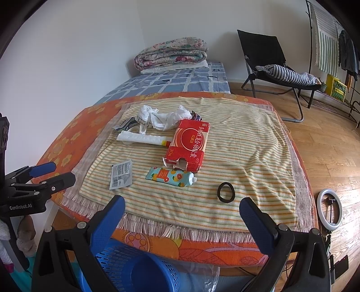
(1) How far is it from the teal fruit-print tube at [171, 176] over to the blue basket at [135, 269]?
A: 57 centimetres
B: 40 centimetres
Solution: B
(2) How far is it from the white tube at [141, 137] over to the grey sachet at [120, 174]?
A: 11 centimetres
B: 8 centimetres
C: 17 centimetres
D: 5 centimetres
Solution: A
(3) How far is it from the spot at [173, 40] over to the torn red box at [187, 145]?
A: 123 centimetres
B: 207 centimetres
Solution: A
